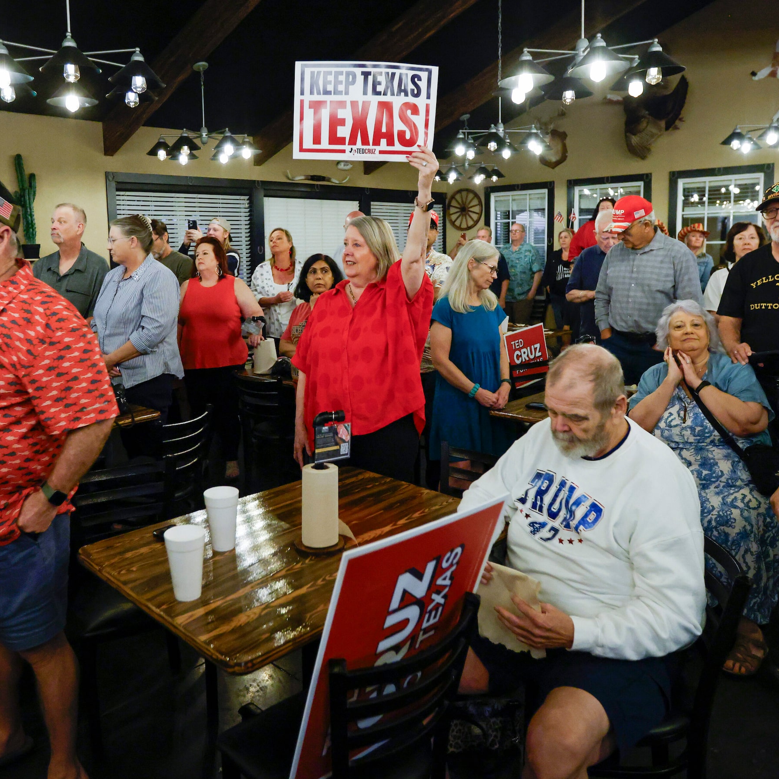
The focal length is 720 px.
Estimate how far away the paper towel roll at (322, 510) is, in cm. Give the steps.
Opposite edges: (320, 462), (319, 548)
Actual span ≈ 21.0 cm
Apparent span = √((320 − 319)² + (548 − 462)²) = 86 px
Distance from the camera = focal length × actual span ÷ apparent span = 720 × 21.0 ÷ 86 = 175.8 cm
